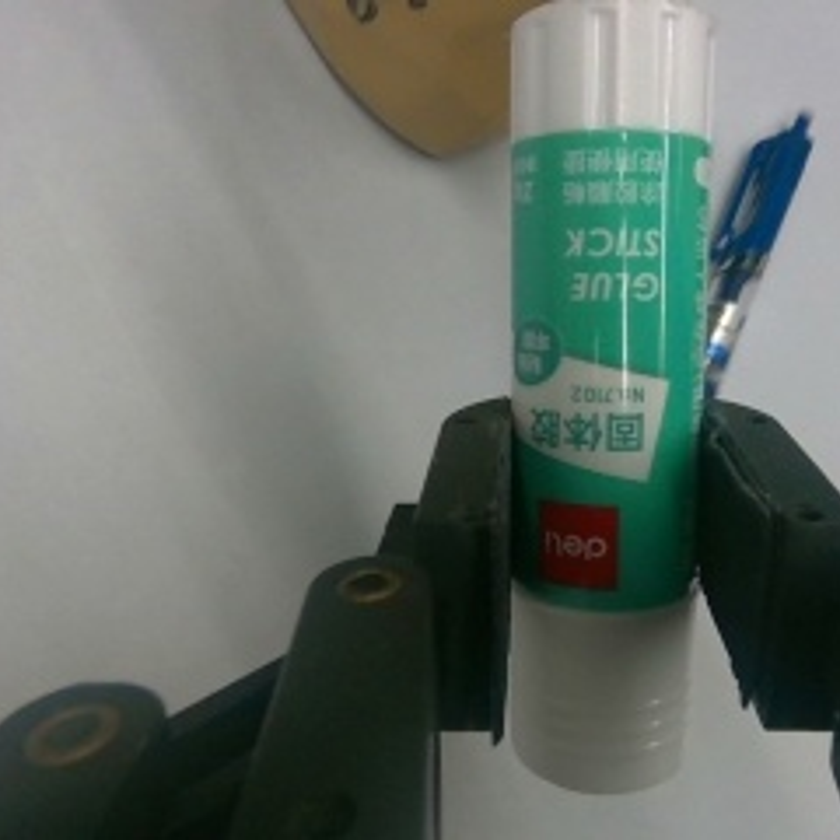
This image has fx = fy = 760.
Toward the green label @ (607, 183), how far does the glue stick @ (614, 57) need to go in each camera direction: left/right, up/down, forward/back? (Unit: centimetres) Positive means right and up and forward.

+0.0, -1.1, +0.2

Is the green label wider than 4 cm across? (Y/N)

N

